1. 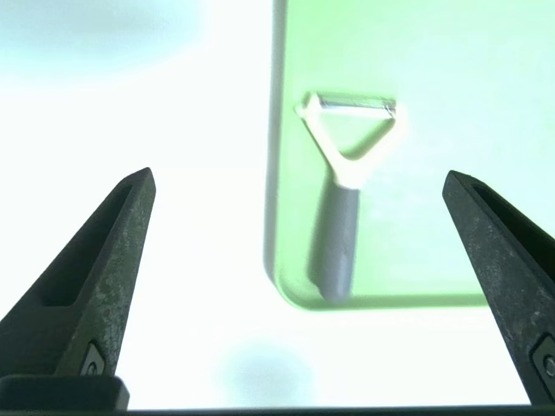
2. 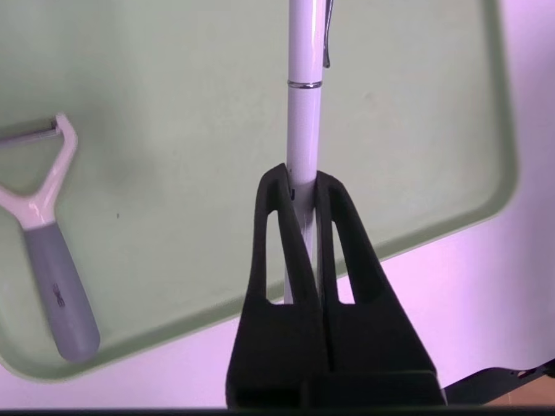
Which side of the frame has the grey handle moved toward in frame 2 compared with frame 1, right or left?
Left.

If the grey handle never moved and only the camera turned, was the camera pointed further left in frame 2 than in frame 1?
No.

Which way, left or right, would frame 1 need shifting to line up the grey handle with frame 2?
Left.

